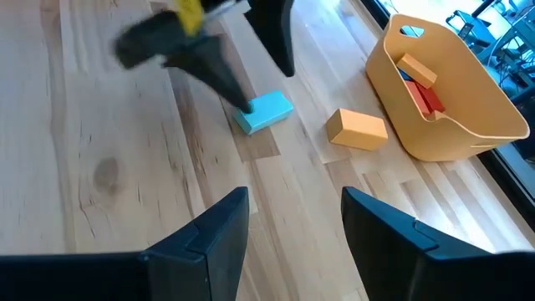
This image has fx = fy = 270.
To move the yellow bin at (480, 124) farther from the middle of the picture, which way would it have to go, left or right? Right.
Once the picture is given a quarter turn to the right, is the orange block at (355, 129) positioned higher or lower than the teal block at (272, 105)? Lower.
